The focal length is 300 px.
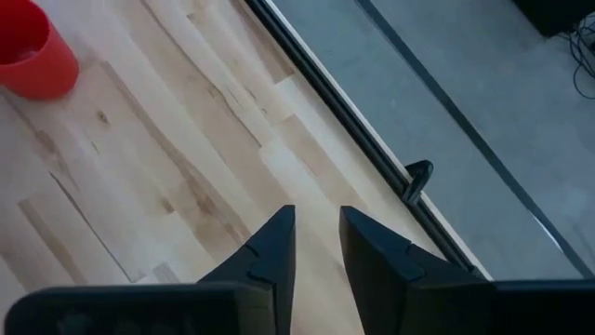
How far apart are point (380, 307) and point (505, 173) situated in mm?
1916

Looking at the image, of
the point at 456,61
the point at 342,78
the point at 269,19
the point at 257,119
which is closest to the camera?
the point at 257,119

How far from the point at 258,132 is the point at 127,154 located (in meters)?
0.176

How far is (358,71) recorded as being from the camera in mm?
1558

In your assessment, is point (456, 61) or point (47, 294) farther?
point (456, 61)

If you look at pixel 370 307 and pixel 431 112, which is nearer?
pixel 370 307

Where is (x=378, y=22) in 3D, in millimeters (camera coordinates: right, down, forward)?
(458, -798, 1676)

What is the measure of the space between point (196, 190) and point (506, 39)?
7.407ft

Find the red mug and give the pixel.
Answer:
(33, 54)

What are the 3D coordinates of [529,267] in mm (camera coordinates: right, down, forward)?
(1182, 511, 1522)

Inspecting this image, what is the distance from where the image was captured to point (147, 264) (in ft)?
1.202

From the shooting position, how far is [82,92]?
39.5 centimetres

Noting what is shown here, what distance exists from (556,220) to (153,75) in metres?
2.075

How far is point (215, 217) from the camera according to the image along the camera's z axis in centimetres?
40.1

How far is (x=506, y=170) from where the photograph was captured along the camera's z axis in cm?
164.0

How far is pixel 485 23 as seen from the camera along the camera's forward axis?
6.213 feet

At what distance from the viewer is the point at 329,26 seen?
1.584 metres

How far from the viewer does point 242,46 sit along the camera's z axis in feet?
1.555
